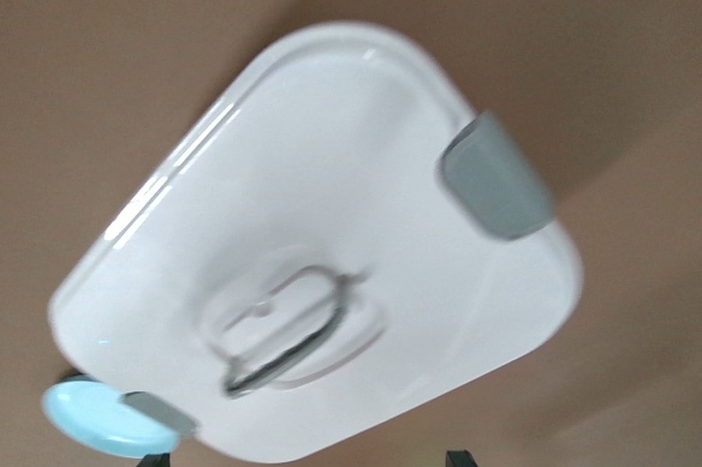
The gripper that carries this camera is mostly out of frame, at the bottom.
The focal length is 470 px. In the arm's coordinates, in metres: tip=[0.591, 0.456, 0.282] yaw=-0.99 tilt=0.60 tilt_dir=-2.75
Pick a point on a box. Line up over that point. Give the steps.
Box: at (311, 228)
Where the gripper would land: (345, 251)
Gap right in the picture ≈ -0.018 m
Gap up in the picture ≈ 0.014 m
Picture right, in the arm's axes = (cos(yaw), sin(yaw)) = (cos(-0.99), sin(-0.99)) = (0.549, -0.836)
Picture up, in the arm's axes = (-sin(yaw), cos(yaw)) = (0.836, 0.549)
Move = gap right * picture right + gap up * picture up = -0.018 * (0.549, -0.836) + 0.014 * (0.836, 0.549) = (0.002, 0.023) m
New position = tip + move = (0.591, 0.456) + (0.002, 0.023) = (0.593, 0.479) m
Length of the move = sqrt(0.002^2 + 0.023^2) = 0.023 m
Already lined up (within 0.02 m)? 0.023 >= 0.02, so no
